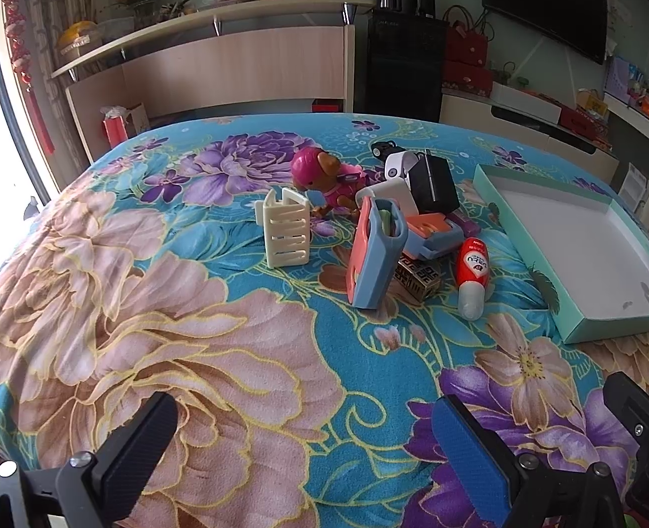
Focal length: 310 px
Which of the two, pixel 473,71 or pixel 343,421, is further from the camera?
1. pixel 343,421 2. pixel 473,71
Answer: 2. pixel 473,71
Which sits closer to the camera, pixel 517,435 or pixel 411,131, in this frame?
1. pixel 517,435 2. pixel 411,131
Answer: 1. pixel 517,435
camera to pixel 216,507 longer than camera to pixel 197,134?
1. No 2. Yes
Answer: 1. No
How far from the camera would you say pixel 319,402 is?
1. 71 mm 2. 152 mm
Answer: 2. 152 mm
